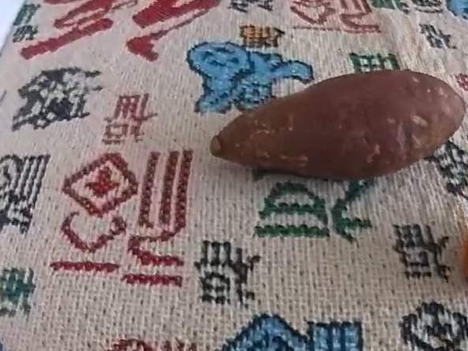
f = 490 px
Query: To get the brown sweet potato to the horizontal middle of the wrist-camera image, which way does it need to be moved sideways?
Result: Left.
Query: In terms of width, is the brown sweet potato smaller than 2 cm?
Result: No.
